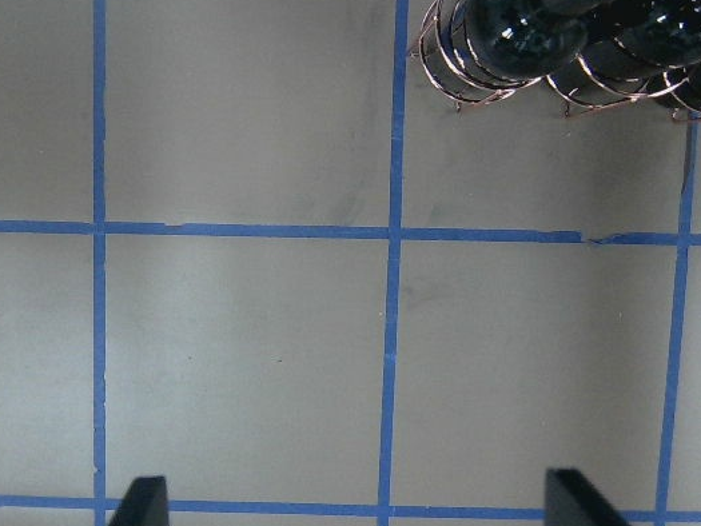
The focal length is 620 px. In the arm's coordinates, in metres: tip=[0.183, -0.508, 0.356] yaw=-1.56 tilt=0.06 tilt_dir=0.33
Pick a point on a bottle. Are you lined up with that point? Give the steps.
Bottle: at (672, 24)
Spot straight below the gripper: (330, 312)
Error right in the image ~ 0.185 m
Error up in the image ~ 0.176 m
Image right, in the arm's axes = (cos(yaw), sin(yaw)) = (cos(-1.56), sin(-1.56)) = (0.011, -1.000)
Image up, in the arm's axes = (-sin(yaw), cos(yaw)) = (1.000, 0.011)
Move = error right * image right + error up * image up = 0.185 * (0.011, -1.000) + 0.176 * (1.000, 0.011) = (0.178, -0.183) m
Goal = tip + move = (0.183, -0.508) + (0.178, -0.183) = (0.361, -0.691) m
Length of the move = sqrt(0.178**2 + (-0.183)**2) = 0.255 m
Lined up (within 0.02 m)? 0.255 >= 0.02, so no
